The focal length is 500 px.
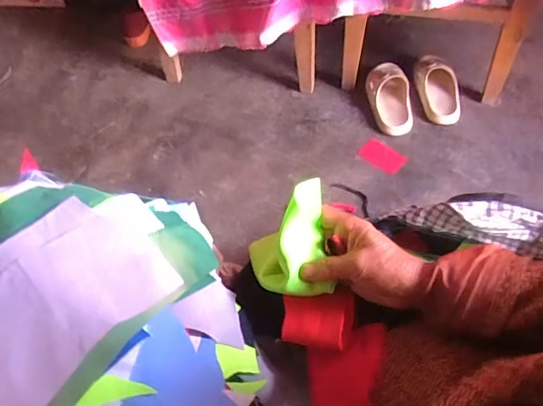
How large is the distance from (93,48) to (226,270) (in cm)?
79.9

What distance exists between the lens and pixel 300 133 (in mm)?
1204

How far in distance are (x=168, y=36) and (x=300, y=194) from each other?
2.829 feet

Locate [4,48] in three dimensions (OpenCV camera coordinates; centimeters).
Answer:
(-69.4, -39.5, 141.1)

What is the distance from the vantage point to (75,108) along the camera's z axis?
1282 mm

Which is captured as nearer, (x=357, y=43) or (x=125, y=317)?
(x=125, y=317)

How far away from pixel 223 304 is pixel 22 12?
1.358 meters

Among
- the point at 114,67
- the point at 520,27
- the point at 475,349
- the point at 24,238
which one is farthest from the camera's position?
the point at 114,67

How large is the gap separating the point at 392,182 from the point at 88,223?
821 millimetres

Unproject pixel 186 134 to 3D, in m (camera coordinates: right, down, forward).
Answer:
(-0.197, -0.157, 1.215)

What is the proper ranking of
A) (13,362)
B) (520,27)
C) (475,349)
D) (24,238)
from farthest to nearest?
(520,27), (475,349), (24,238), (13,362)

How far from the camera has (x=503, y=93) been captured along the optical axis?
117.7cm

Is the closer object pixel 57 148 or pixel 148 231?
pixel 148 231

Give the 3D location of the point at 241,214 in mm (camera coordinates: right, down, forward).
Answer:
(-63, 27, 1060)

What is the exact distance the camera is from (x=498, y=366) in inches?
14.22

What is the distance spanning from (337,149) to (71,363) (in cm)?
91.0

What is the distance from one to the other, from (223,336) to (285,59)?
102.1 cm

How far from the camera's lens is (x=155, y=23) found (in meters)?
1.182

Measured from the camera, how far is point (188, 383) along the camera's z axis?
0.364 meters

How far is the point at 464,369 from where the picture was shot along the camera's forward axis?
1.357 ft

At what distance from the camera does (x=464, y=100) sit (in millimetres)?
1201

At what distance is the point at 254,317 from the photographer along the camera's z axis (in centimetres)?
90.1
